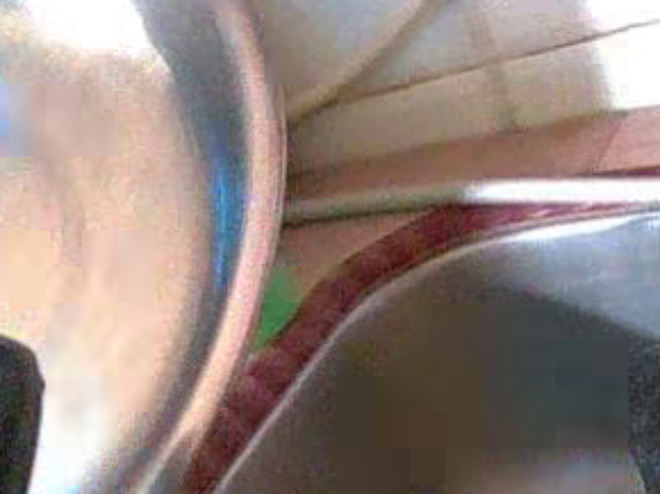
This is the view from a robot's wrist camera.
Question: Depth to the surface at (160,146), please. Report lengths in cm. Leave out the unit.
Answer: 16.8

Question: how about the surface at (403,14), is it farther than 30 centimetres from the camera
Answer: Yes

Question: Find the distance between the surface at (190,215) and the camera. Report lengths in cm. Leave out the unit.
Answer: 15.6

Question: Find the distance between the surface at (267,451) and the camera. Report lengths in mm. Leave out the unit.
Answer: 348

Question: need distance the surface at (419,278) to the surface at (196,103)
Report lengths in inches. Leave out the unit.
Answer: 10.1

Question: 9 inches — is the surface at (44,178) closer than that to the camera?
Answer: Yes

